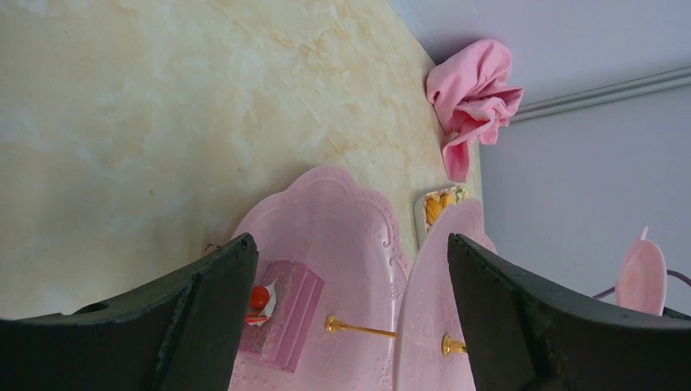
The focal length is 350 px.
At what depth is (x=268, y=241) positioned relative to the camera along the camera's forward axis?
25.0cm

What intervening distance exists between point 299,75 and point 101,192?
0.188 m

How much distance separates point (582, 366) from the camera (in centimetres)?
6.2

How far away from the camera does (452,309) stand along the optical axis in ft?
0.816

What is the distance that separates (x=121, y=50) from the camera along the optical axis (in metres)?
0.188

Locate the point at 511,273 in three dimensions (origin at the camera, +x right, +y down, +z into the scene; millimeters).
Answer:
(45, 22, 98)

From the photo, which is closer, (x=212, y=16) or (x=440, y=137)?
(x=212, y=16)

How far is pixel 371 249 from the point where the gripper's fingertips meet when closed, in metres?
0.214

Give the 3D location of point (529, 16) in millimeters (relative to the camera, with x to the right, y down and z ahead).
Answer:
(284, -286, 556)

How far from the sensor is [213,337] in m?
0.103

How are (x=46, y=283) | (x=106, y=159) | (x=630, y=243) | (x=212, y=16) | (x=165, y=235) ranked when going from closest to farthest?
(x=46, y=283)
(x=106, y=159)
(x=165, y=235)
(x=212, y=16)
(x=630, y=243)

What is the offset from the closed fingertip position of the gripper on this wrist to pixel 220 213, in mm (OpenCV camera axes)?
(-85, -8, 78)

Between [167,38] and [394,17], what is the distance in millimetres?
370

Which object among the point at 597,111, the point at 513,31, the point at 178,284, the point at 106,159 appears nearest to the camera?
the point at 178,284

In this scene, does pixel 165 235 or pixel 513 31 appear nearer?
pixel 165 235

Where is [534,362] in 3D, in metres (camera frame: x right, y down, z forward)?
(0.041, 0.037, 0.078)

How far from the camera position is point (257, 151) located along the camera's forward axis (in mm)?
260

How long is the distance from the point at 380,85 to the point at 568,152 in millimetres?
557

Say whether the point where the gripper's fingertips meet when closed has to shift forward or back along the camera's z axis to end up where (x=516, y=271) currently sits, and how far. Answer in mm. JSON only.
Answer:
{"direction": "back", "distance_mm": 49}

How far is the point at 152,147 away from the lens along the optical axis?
0.196 metres

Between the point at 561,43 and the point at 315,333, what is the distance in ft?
2.115

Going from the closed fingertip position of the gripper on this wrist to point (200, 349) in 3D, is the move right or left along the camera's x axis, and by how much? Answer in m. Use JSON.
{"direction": "left", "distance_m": 0.041}

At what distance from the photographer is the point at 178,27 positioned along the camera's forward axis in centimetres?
21.7

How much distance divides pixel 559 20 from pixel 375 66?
0.358 meters

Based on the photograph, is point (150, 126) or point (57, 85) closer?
point (57, 85)

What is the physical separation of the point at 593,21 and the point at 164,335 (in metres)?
0.721

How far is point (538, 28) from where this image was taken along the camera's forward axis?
58.0cm
